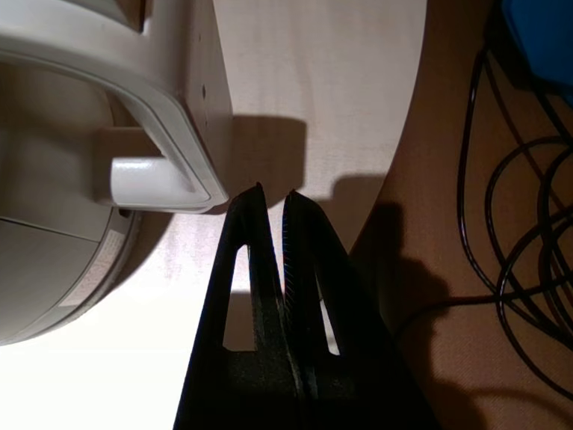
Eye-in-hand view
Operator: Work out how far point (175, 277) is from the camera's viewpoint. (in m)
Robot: about 0.211 m
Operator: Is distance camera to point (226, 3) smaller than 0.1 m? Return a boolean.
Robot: false
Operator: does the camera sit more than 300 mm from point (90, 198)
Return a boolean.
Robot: false
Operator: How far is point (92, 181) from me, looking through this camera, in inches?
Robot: about 5.5 in
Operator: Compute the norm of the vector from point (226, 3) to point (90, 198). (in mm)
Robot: about 140 mm
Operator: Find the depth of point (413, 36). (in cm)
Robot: about 23.4 cm
